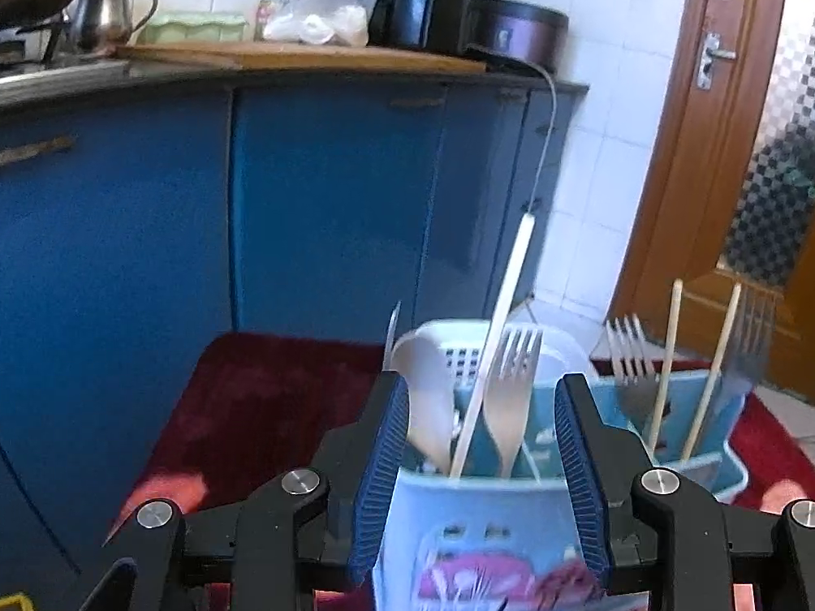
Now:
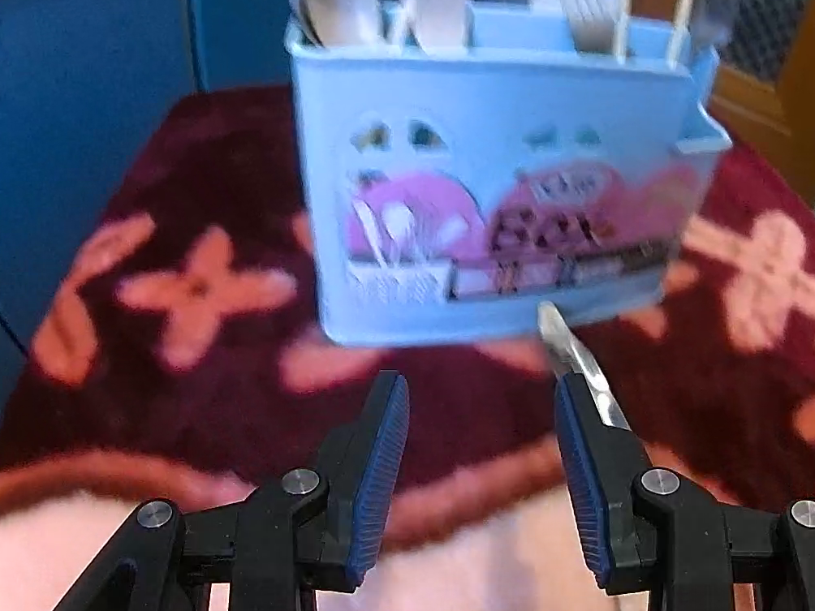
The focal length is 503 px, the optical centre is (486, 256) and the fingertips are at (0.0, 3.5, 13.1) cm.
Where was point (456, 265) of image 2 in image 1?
[507, 600]
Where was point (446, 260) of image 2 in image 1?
[500, 598]
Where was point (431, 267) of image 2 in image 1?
[485, 601]
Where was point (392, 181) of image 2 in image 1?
[464, 557]
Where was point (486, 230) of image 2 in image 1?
[537, 582]
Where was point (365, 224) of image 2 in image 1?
[437, 581]
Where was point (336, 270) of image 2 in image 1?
[403, 599]
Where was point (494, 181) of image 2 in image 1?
[548, 551]
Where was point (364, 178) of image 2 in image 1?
[441, 555]
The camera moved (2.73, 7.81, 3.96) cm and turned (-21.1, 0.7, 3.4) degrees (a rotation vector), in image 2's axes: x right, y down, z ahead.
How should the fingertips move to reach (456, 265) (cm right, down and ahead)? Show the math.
Match in image 1: (507, 600)
Lens distortion: too large to triangulate
Depth by eye ≈ 20.9 cm
Right of the camera = (x − centre x) × depth ÷ focal length = (456 − 486) × 20.9 ÷ 503 = -1.2 cm
Down from the camera = (y − centre y) × depth ÷ focal length = (265 − 256) × 20.9 ÷ 503 = 0.4 cm
Offset = (right, down, depth) − fingertips = (-1.2, 0.4, 20.9) − (0.0, 3.5, 13.1) = (-1.2, -3.1, 7.8) cm
Would the fingertips close on that exact spot? no
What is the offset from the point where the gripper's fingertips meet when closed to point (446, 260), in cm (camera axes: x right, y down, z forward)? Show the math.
Match in image 1: (500, 598)
Lens distortion: too large to triangulate
Depth by eye ≈ 20.6 cm
Right of the camera = (x − centre x) × depth ÷ focal length = (446 − 486) × 20.6 ÷ 503 = -1.6 cm
Down from the camera = (y − centre y) × depth ÷ focal length = (260 − 256) × 20.6 ÷ 503 = 0.2 cm
Offset = (right, down, depth) − fingertips = (-1.6, 0.2, 20.6) − (0.0, 3.5, 13.1) = (-1.6, -3.3, 7.5) cm
Would the fingertips close on that exact spot? no
